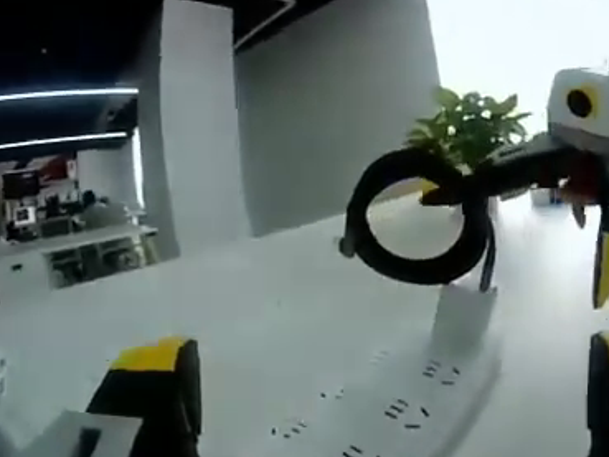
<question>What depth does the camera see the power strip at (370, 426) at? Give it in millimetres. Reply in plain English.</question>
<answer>The estimated depth of the power strip at (370, 426) from the camera is 172 millimetres.</answer>
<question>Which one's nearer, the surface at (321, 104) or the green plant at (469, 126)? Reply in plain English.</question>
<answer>Of the green plant at (469, 126) and the surface at (321, 104), the one nearer the lens is the green plant at (469, 126).</answer>
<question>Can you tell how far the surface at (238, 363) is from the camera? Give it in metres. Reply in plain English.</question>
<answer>From the viewpoint of this photo, the surface at (238, 363) is 0.329 metres away.</answer>
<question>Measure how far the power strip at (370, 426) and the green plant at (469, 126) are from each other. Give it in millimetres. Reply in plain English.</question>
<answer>From the power strip at (370, 426) to the green plant at (469, 126) it is 835 millimetres.</answer>
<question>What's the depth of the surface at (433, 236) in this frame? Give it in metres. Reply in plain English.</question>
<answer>The surface at (433, 236) sits 0.716 metres from the camera.</answer>
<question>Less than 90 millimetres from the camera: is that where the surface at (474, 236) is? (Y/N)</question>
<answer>N</answer>
